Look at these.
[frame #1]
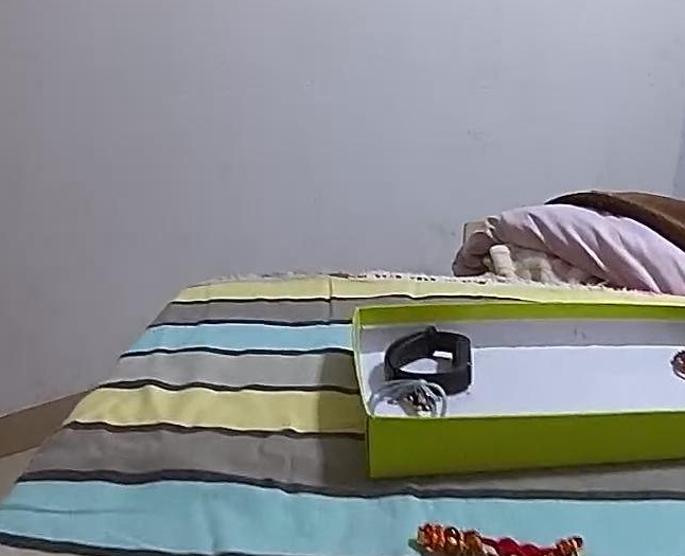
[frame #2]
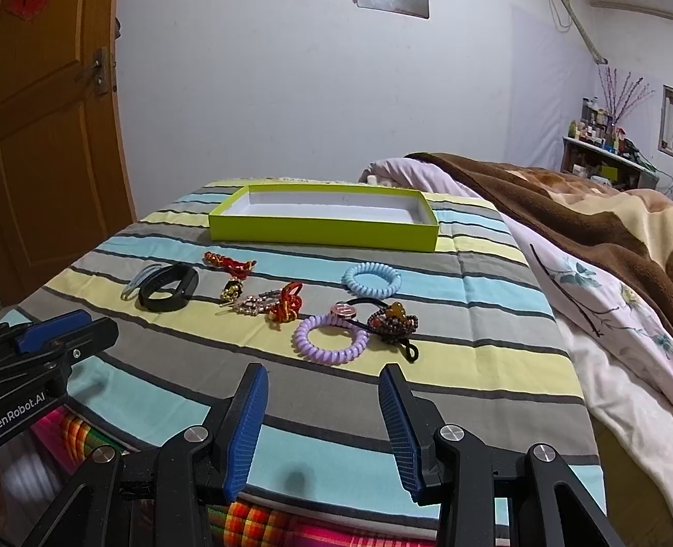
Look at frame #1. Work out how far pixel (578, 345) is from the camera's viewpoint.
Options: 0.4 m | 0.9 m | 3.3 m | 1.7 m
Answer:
0.4 m
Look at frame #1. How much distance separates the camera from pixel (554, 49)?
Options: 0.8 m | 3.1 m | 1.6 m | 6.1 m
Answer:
1.6 m
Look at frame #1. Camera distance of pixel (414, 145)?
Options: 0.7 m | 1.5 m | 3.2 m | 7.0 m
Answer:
1.5 m
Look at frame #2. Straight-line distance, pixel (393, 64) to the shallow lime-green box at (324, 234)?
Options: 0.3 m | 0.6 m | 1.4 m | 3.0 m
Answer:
1.4 m
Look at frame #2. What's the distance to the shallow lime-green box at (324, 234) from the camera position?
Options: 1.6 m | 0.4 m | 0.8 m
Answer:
0.4 m
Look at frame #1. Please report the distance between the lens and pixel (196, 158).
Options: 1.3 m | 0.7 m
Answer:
1.3 m
